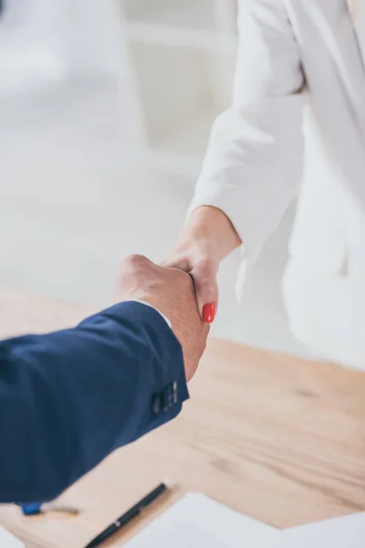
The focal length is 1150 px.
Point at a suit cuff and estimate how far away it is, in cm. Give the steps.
Position in the image: (163, 360)
Opposite edges: (141, 303), (172, 418)
Span in pixels = √((172 - 141)² + (418 - 303)²) = 119 px
True span ≈ 12.1 cm
Distance from the camera = focal length × true span / span in pixels = 1150 × 12.1 / 119 = 116.9 cm
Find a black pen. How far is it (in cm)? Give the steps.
Position in the image: (128, 516)
Opposite edges: (85, 547), (166, 485)
Span in pixels = √((166 - 85)² + (547 - 485)²) = 102 px
True span ≈ 11.7 cm
Distance from the camera = focal length × true span / span in pixels = 1150 × 11.7 / 102 = 131.9 cm
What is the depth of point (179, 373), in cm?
118.3
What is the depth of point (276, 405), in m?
1.429
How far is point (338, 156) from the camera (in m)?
1.567
